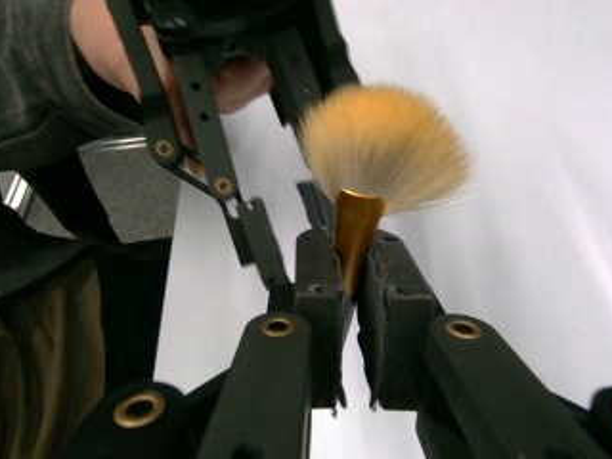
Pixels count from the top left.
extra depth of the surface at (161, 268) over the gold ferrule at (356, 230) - 37.0 centimeters
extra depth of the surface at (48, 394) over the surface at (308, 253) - 23.5 centimeters
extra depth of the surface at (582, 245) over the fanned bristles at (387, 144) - 17.2 centimeters
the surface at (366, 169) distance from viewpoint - 8.2 centimeters
